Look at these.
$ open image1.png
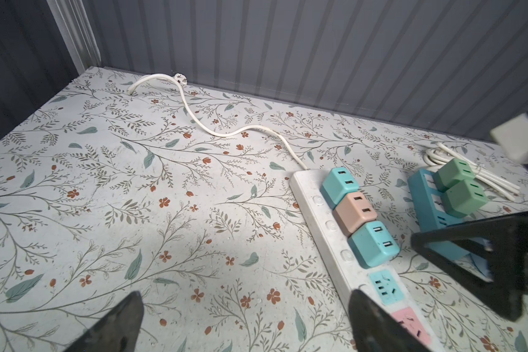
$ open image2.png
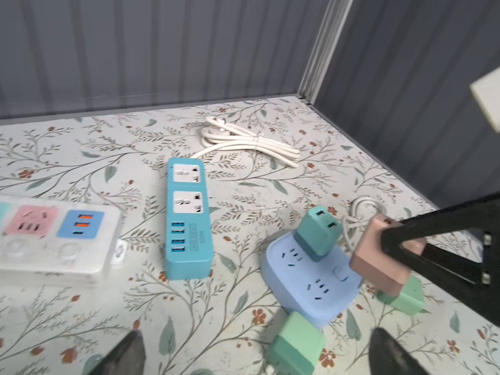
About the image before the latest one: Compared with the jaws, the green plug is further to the right in the image.
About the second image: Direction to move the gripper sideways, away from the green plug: left.
